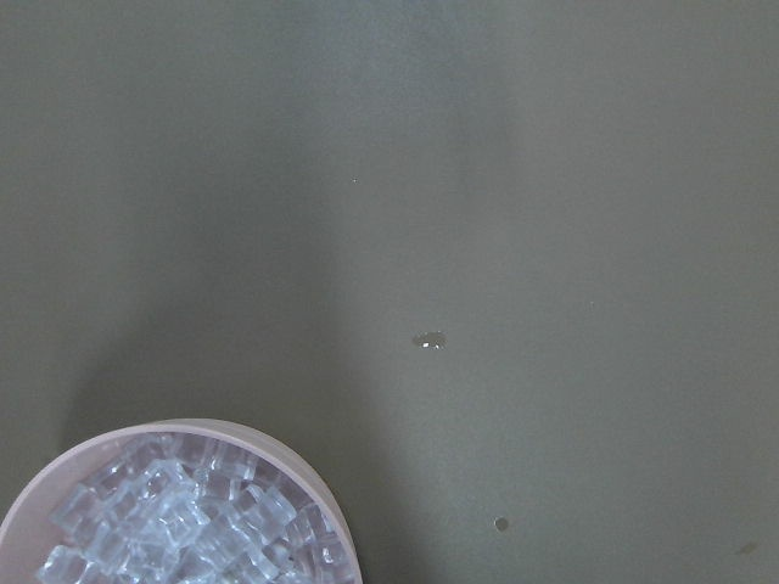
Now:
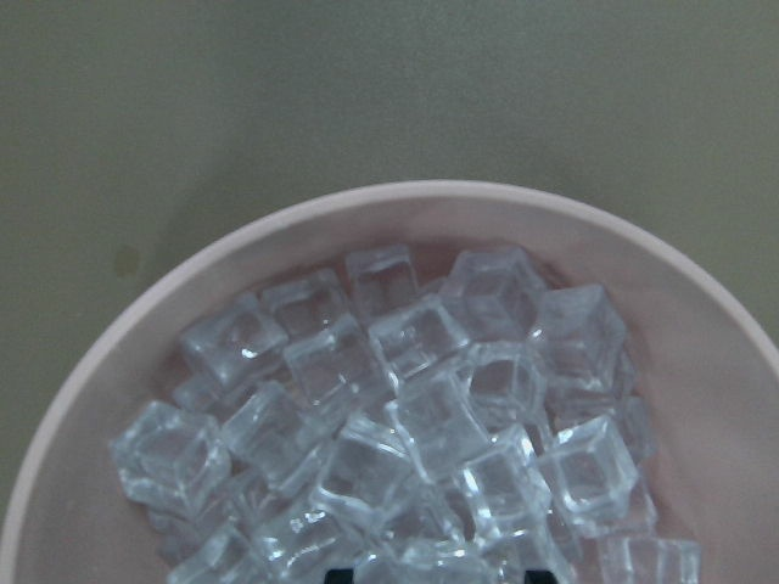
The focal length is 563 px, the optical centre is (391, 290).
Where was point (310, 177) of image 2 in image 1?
[121, 390]
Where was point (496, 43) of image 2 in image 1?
[192, 282]
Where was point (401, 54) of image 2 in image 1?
[143, 308]
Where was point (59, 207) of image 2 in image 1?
[4, 450]
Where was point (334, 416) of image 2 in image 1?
[131, 532]
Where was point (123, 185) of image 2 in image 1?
[31, 428]
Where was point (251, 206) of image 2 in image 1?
[97, 416]
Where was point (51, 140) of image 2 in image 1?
out of view
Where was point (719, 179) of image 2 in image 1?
[351, 307]
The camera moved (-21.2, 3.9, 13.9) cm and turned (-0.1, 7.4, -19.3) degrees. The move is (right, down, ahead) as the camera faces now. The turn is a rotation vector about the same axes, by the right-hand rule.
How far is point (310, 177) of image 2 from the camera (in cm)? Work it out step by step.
Match in image 1: (121, 390)
Lens distortion: small
Without the rotation = (121, 390) rotated by (0.1, -7.4, 19.3) degrees = (7, 282)
Disparity in x = 7 − 310 = -303 px
Pixels from centre = 7 − 391 = -384 px
Depth = (focal length × move right − pixels from centre × move ahead) / disparity = (563 × (-21.2) − (-384) × 13.9) / (-303) = (-11935.6 − (-5337.6)) / (-303) = -6598 / (-303) = 21.8 cm
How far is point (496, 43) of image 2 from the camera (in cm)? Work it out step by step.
Match in image 1: (192, 282)
Lens distortion: small
Without the rotation = (192, 282) rotated by (0.1, -7.4, 19.3) degrees = (122, 199)
Disparity in x = 122 − 496 = -374 px
Pixels from centre = 122 − 391 = -269 px
Depth = (focal length × move right − pixels from centre × move ahead) / disparity = (563 × (-21.2) − (-269) × 13.9) / (-374) = (-11935.6 − (-3739.1)) / (-374) = -8196.5 / (-374) = 21.9 cm
